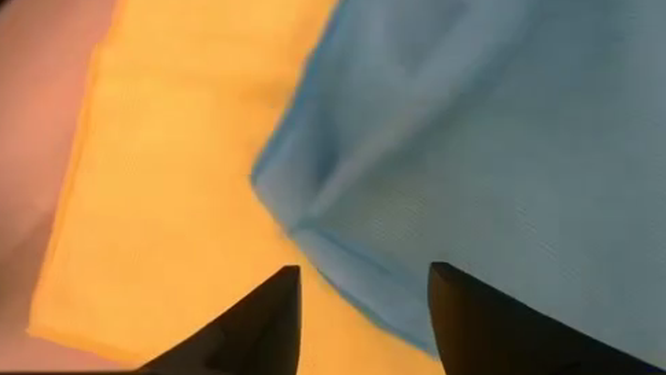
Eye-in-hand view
Query: For the longest reach from an image edge to the turquoise towel at pixel 514,139, should the arm enter from the left or right edge?
Options: left | right
Result: left
Query: Which way does the yellow towel at pixel 169,242 travel if it's shoved outward, away from the photo's middle, right or left?
Options: right | left
Result: left
Query: With x growing to the right, is centre_x minus the yellow towel at pixel 169,242's x less than zero?
Options: no | yes
Result: no
